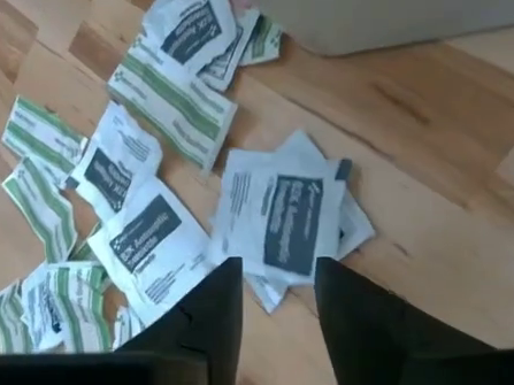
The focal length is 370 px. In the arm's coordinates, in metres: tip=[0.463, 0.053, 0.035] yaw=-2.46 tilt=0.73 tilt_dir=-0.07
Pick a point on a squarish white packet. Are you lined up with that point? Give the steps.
Squarish white packet: pixel (284, 221)
Going straight down, the gripper lands at: (329, 265)
Gap right in the image ≈ -0.017 m
Gap up in the image ≈ 0.017 m
Image right, in the arm's axes = (cos(yaw), sin(yaw)) = (cos(-2.46), sin(-2.46)) = (-0.777, -0.630)
Image up, in the arm's axes = (-sin(yaw), cos(yaw)) = (0.630, -0.777)
Move = gap right × image right + gap up × image up = -0.017 × (-0.777, -0.630) + 0.017 × (0.630, -0.777) = (0.024, -0.002) m
New position = tip + move = (0.463, 0.053) + (0.024, -0.002) = (0.487, 0.051) m
Length of the move = √(0.024² + (-0.002)²) = 0.024 m
Lined up (within 0.02 m)? 0.024 ≥ 0.02, so no
